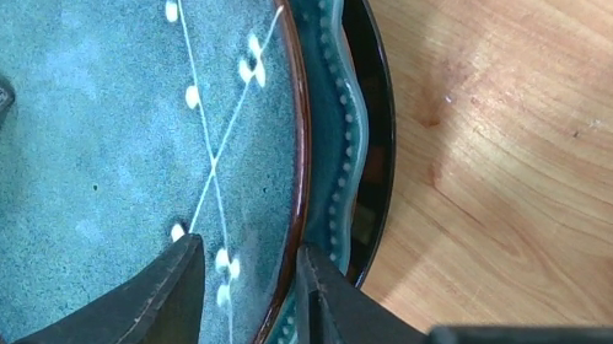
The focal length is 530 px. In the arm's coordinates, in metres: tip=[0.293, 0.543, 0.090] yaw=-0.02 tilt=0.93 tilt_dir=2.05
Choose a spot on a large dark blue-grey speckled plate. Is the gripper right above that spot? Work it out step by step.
Large dark blue-grey speckled plate: pixel (118, 9)
Going straight down, the gripper lands at: (253, 245)
Offset right in the image ~ -0.060 m
Offset up in the image ~ 0.077 m
Image right, in the arm's axes = (cos(yaw), sin(yaw)) = (cos(-0.02), sin(-0.02)) = (1.000, -0.020)
Image up, in the arm's axes = (-sin(yaw), cos(yaw)) = (0.020, 1.000)
Move = offset right * image right + offset up * image up = -0.060 * (1.000, -0.020) + 0.077 * (0.020, 1.000) = (-0.058, 0.078) m
Target = tip + move = (0.293, 0.543) + (-0.058, 0.078) = (0.235, 0.621) m
Length of the move = sqrt((-0.058)**2 + 0.078**2) = 0.097 m
Lined up (within 0.02 m)? 0.097 >= 0.02, so no
